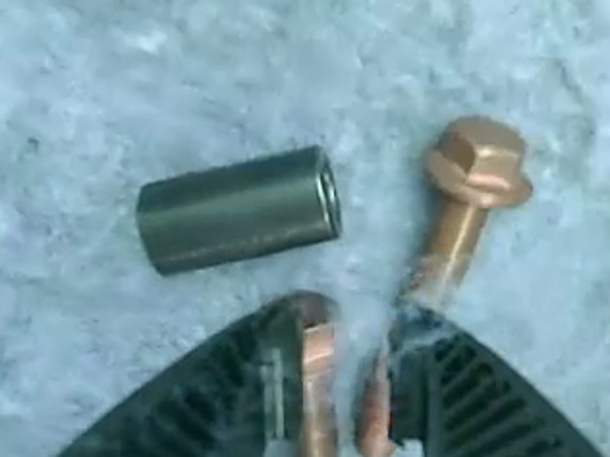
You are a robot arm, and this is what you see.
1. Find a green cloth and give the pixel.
I can't see the green cloth here.
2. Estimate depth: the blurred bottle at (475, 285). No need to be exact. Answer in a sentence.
I can't answer that: there isn't a blurred bottle in the photo.
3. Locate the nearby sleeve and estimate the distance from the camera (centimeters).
(240, 207), 15 centimetres
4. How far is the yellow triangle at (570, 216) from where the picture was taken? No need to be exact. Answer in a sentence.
I can't tell, because I don't see any yellow triangle.
